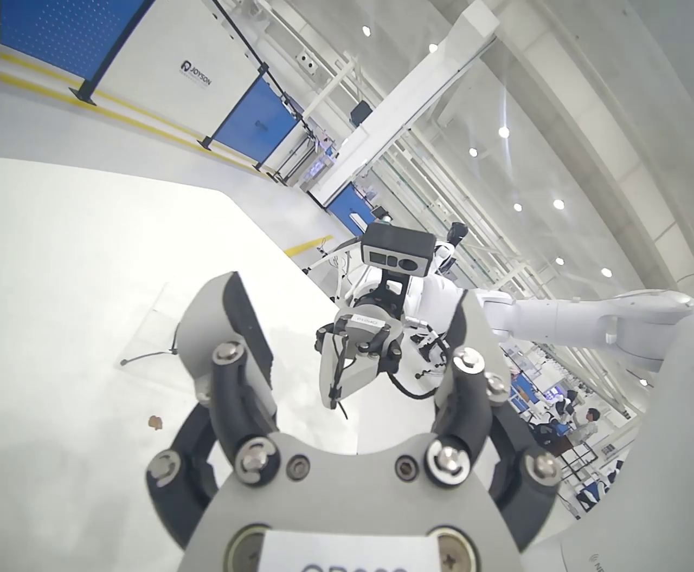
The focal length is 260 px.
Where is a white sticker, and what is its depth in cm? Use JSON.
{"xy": [358, 318], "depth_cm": 27.2}
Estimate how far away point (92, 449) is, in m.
0.17
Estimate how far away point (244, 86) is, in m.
2.63
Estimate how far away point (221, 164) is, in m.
3.00
